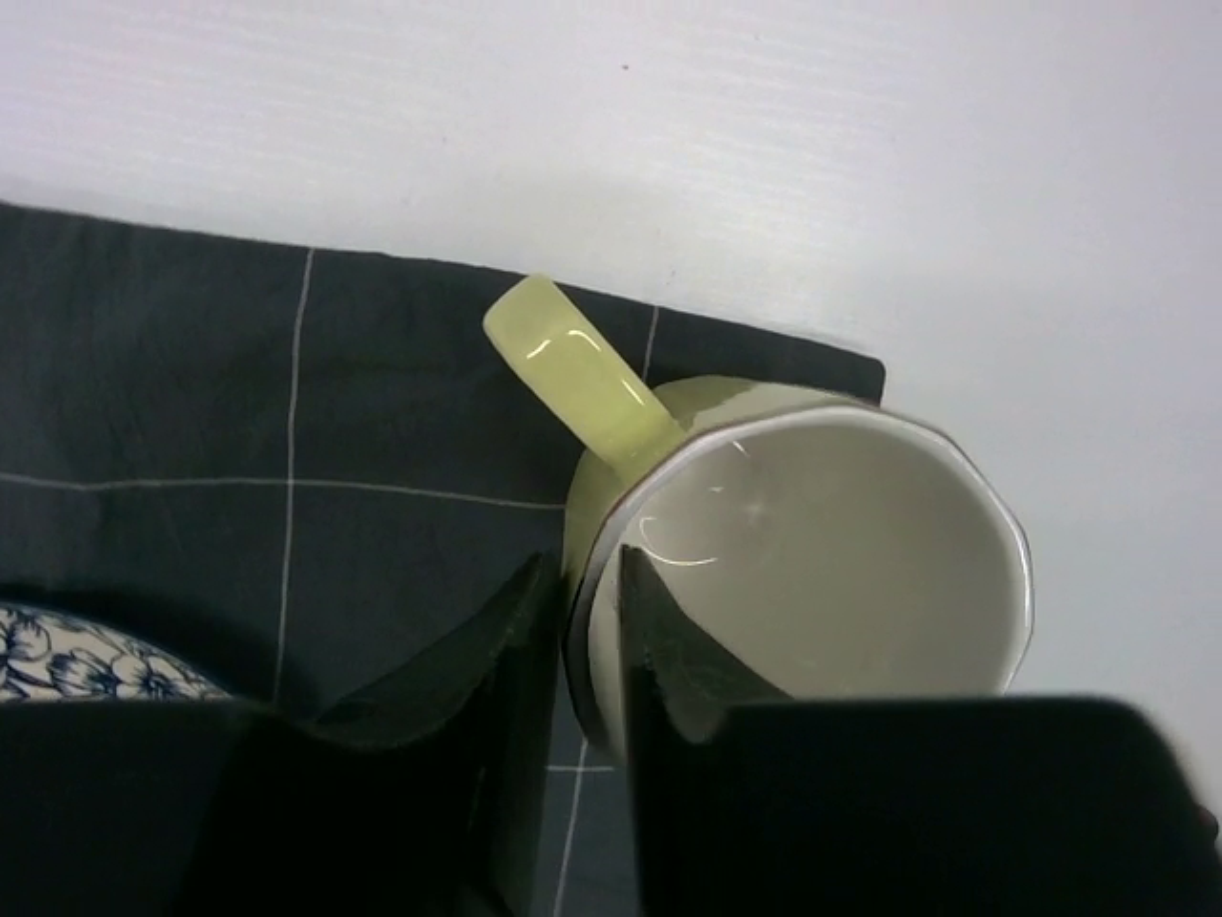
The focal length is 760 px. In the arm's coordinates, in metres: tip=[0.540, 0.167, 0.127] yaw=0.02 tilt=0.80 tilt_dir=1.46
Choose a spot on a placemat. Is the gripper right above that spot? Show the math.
Placemat: pixel (277, 459)
Spot straight below the gripper: (588, 561)
Offset right in the picture ≈ -0.082 m
Offset up in the picture ≈ 0.017 m
Picture right, in the arm's axes = (cos(yaw), sin(yaw)) = (cos(0.02), sin(0.02)) = (1.000, 0.020)
Picture up, in the arm's axes = (-sin(yaw), cos(yaw)) = (-0.020, 1.000)
Move = offset right * picture right + offset up * picture up = -0.082 * (1.000, 0.020) + 0.017 * (-0.020, 1.000) = (-0.082, 0.015) m
New position = tip + move = (0.540, 0.167) + (-0.082, 0.015) = (0.458, 0.182) m
Distance to move = sqrt((-0.082)^2 + 0.015^2) = 0.083 m
Lined up (within 0.02 m)? 0.083 >= 0.02, so no
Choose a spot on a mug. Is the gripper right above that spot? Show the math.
Mug: pixel (812, 524)
Spot straight below the gripper: (588, 561)
Offset right in the picture ≈ 0.058 m
Offset up in the picture ≈ 0.001 m
Picture right, in the arm's axes = (cos(yaw), sin(yaw)) = (cos(0.02), sin(0.02)) = (1.000, 0.020)
Picture up, in the arm's axes = (-sin(yaw), cos(yaw)) = (-0.020, 1.000)
Move = offset right * picture right + offset up * picture up = 0.058 * (1.000, 0.020) + 0.001 * (-0.020, 1.000) = (0.058, 0.002) m
New position = tip + move = (0.540, 0.167) + (0.058, 0.002) = (0.598, 0.169) m
Distance to move = sqrt(0.058^2 + 0.002^2) = 0.058 m
Lined up (within 0.02 m)? 0.058 >= 0.02, so no
